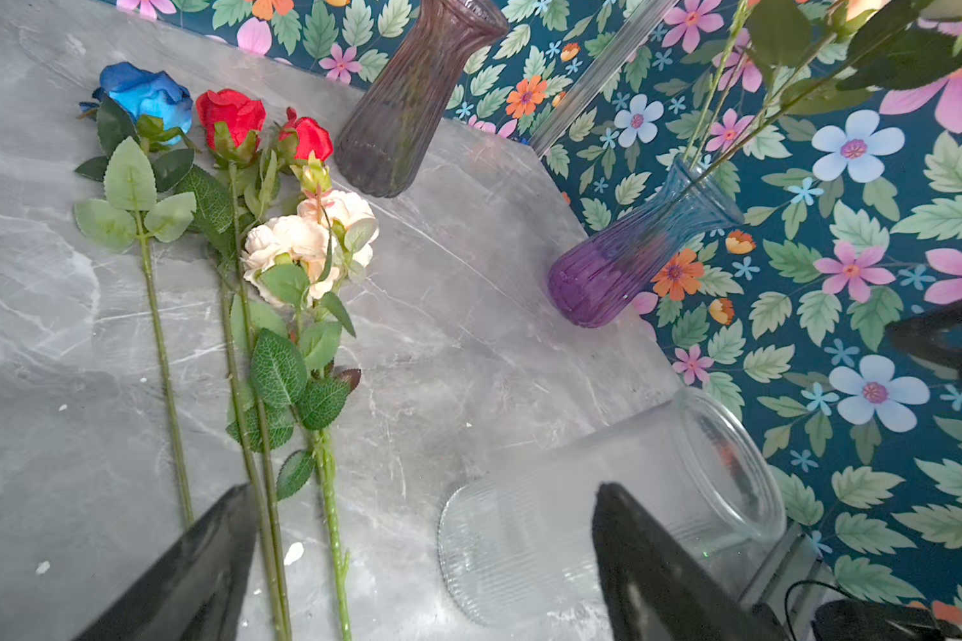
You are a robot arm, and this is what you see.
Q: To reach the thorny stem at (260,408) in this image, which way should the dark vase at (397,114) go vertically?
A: down
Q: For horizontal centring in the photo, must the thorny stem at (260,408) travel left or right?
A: right
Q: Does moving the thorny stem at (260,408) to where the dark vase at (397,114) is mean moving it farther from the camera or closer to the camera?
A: farther
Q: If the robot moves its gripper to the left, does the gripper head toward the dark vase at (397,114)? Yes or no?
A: yes
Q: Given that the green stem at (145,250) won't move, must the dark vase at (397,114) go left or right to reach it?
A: left
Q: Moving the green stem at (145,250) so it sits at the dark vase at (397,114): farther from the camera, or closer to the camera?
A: farther
